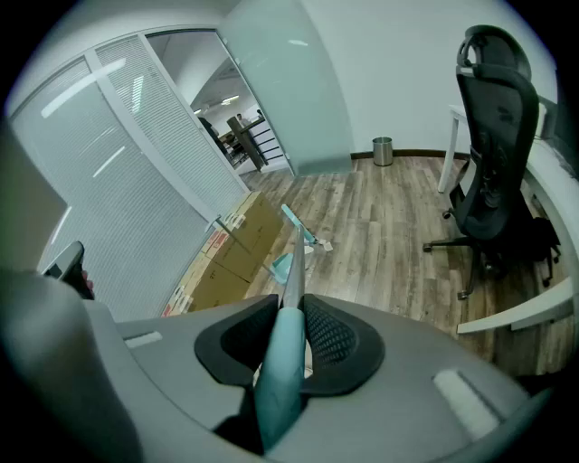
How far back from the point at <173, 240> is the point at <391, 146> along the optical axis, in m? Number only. 0.41
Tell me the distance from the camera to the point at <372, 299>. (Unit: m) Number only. 0.69
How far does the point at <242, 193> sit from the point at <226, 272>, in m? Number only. 0.80
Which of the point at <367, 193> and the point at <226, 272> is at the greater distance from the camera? point at <367, 193>
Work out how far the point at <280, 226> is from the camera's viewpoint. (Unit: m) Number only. 1.40
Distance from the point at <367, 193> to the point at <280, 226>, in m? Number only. 0.95
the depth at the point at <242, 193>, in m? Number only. 1.32
